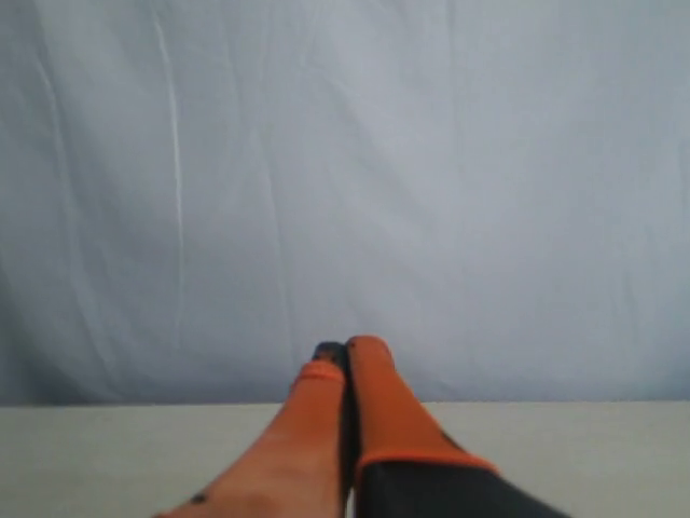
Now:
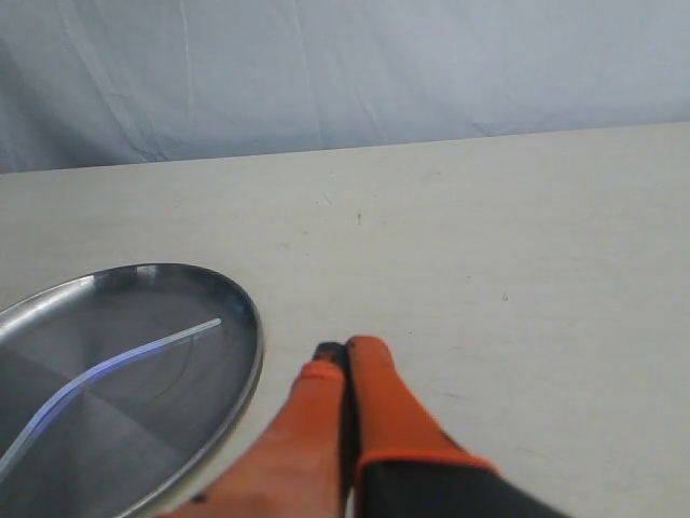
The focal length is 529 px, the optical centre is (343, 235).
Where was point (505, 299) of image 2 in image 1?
out of view
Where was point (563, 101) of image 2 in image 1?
[522, 371]
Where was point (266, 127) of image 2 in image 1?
[245, 376]
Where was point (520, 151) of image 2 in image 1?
[486, 420]
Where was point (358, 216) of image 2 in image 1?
hidden
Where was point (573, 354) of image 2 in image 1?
out of view
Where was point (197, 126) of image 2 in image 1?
[178, 371]
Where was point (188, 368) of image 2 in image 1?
out of view
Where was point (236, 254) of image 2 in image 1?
out of view
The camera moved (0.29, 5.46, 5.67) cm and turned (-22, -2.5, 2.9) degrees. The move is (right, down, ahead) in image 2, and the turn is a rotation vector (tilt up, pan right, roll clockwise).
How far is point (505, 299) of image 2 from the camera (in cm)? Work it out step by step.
Match in image 1: out of view, so can't triangulate
Depth by eye ≈ 40.5 cm
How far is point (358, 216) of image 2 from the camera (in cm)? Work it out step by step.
Match in image 1: hidden, so can't triangulate
Depth by eye ≈ 53.3 cm
